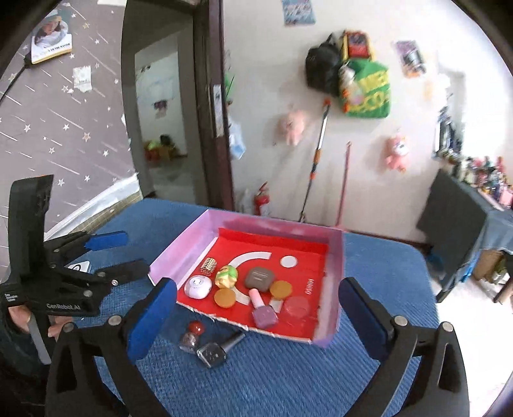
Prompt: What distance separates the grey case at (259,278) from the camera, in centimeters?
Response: approx. 32.8 centimeters

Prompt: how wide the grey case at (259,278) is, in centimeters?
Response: approx. 4.7 centimeters

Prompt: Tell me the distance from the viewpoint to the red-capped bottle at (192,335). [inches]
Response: approx. 9.3 inches

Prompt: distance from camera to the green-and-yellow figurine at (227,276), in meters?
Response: approx. 0.317 meters

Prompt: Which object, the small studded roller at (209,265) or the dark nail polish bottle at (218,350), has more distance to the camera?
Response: the small studded roller

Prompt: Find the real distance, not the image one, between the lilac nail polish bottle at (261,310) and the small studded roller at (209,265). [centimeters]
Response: approx. 14.7 centimeters

